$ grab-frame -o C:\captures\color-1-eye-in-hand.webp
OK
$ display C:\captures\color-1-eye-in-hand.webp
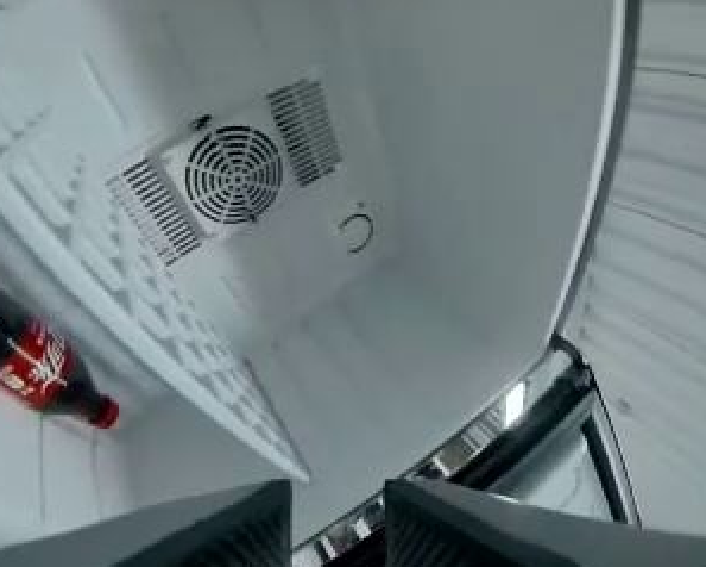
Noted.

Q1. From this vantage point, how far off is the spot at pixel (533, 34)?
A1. 15.3 centimeters

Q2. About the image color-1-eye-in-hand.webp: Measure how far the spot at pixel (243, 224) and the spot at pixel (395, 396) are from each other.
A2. 20.3 centimeters

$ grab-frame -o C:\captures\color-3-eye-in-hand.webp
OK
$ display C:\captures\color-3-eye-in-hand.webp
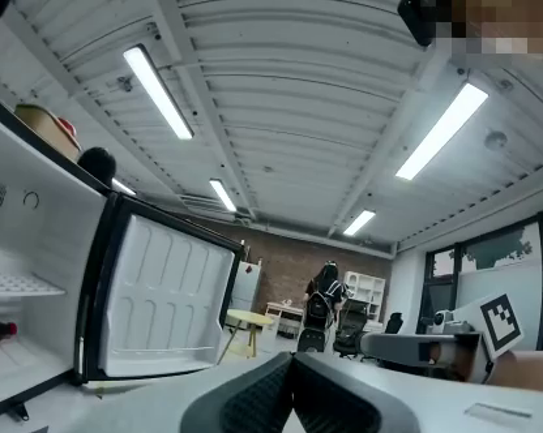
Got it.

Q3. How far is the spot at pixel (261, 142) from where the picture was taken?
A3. 274.5 centimeters

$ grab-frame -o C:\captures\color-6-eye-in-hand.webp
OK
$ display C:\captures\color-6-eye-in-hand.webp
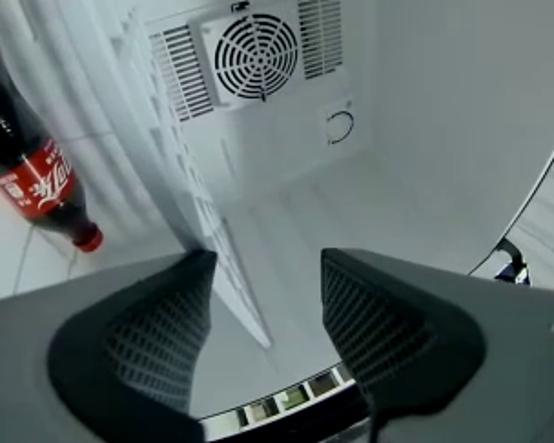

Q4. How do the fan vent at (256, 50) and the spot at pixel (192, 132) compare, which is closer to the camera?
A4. the fan vent at (256, 50)

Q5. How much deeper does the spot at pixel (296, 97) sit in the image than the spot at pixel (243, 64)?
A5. 5.0 centimeters

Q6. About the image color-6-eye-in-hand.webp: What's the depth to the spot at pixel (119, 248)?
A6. 31.8 centimeters

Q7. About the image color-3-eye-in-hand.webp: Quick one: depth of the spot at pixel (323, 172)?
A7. 299.0 centimeters

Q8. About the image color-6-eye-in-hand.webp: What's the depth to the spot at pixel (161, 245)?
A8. 31.9 centimeters

